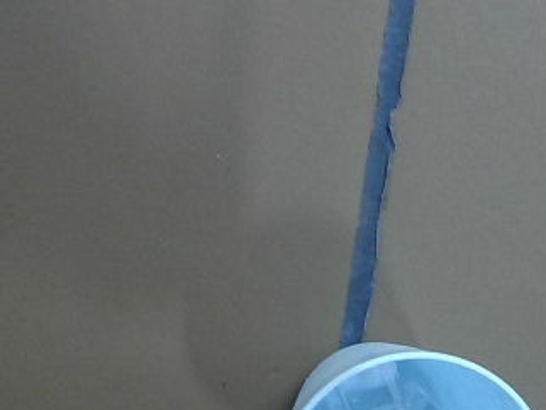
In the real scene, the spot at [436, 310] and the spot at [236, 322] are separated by seventy-five millimetres, point to point.
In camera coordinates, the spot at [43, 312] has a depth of two hundred ninety millimetres.
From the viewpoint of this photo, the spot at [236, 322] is two hundred ninety millimetres away.
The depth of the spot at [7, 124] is two hundred ninety-one millimetres.
